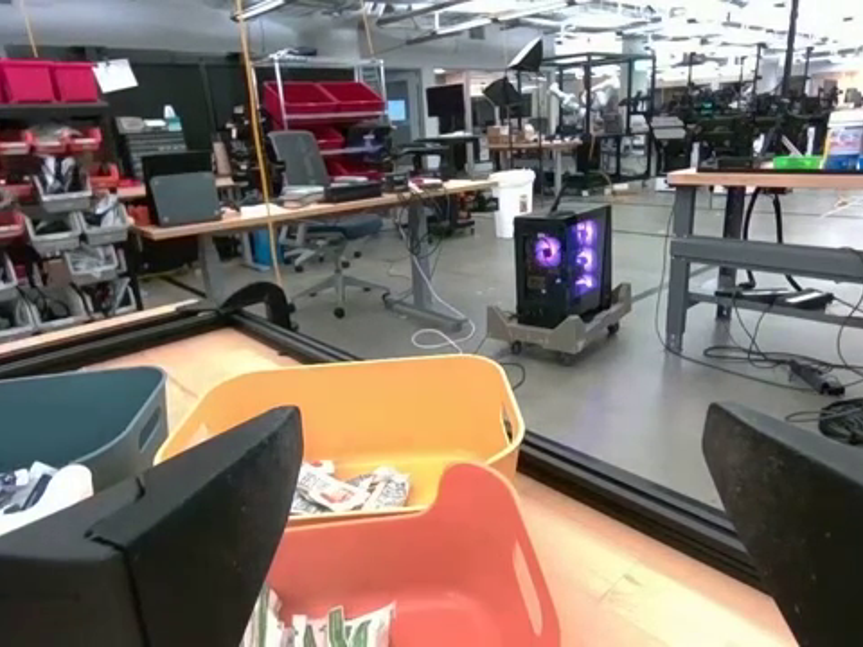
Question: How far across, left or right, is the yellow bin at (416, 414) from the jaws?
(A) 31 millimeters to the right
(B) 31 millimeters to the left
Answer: (B) 31 millimeters to the left

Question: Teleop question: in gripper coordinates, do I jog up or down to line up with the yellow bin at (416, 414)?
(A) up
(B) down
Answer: (B) down

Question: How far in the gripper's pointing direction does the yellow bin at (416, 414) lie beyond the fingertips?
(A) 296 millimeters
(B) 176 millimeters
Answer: (A) 296 millimeters

